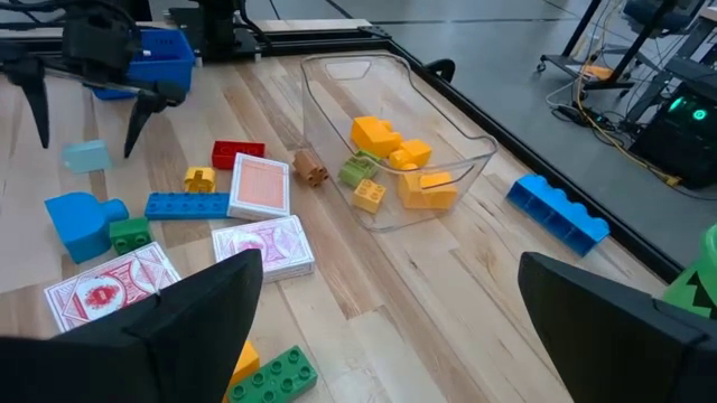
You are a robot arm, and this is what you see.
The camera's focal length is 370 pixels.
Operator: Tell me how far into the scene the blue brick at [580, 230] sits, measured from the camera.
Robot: about 463 mm
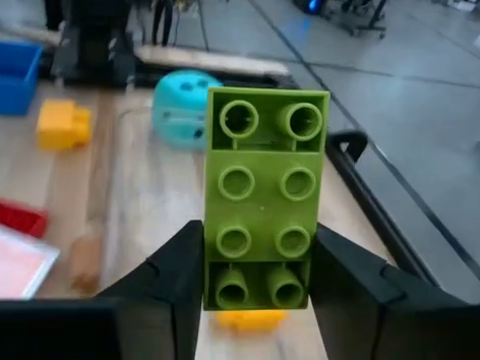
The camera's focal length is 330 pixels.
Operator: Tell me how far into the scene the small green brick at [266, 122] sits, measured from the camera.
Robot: about 93 mm
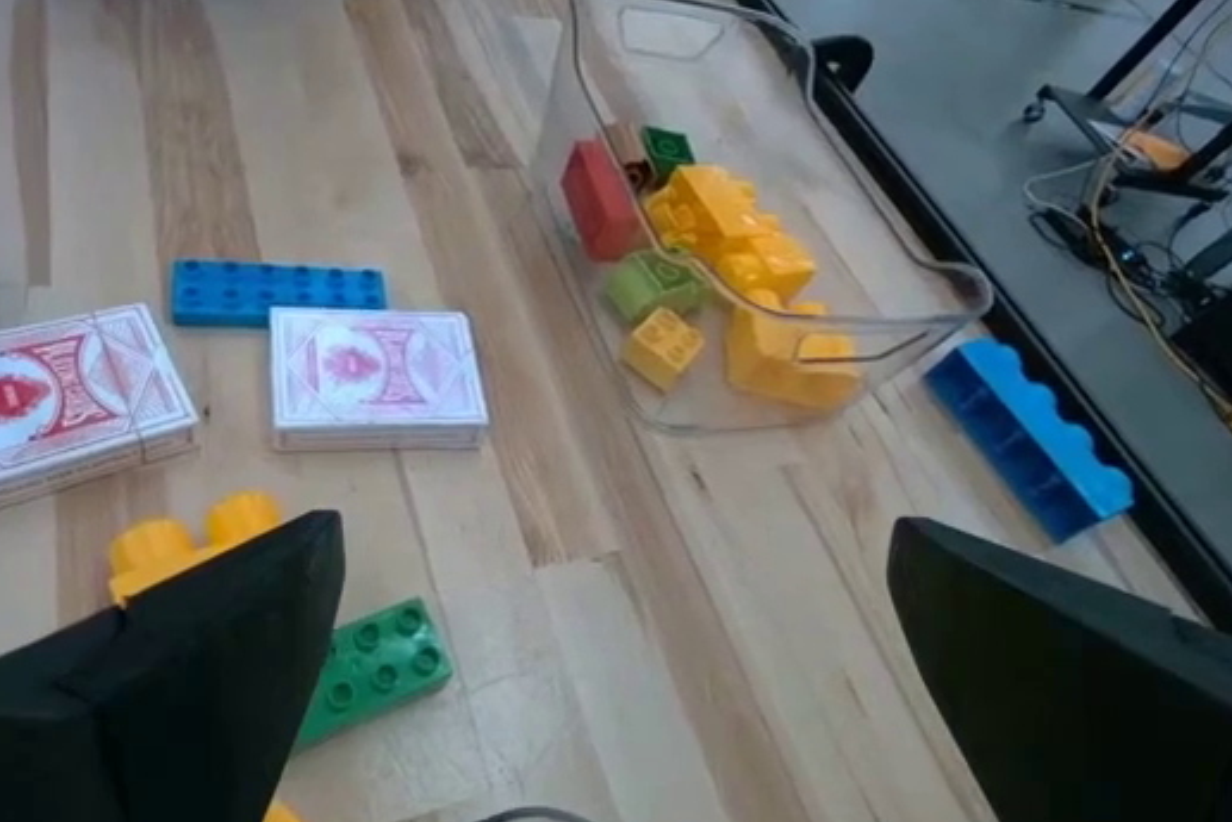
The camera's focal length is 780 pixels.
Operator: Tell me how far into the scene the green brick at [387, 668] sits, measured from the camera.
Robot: about 275 mm
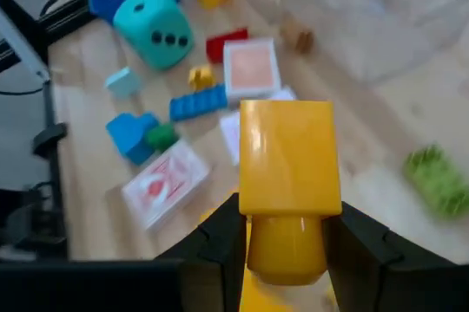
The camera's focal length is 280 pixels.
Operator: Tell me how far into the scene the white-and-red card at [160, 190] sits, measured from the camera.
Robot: about 318 mm
